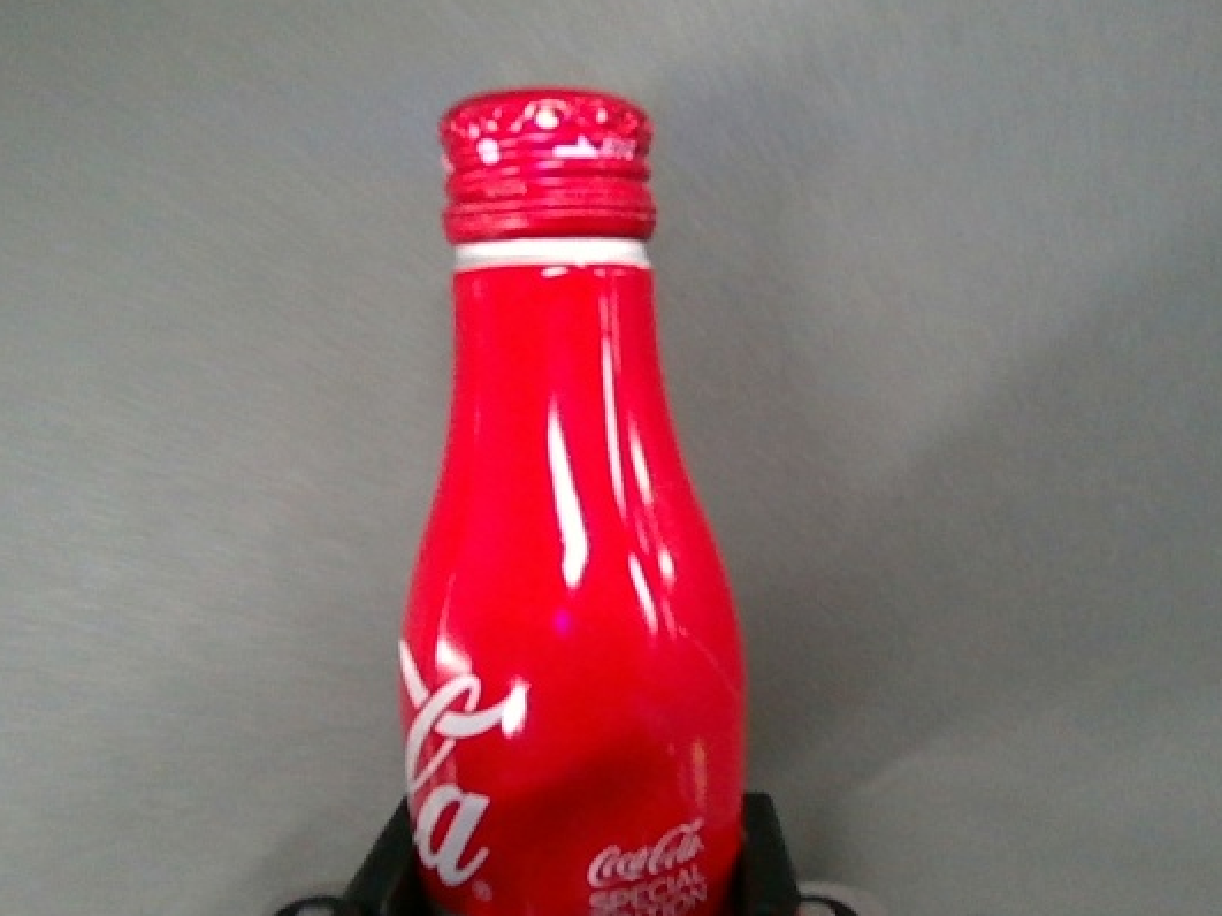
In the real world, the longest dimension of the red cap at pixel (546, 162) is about 2cm.
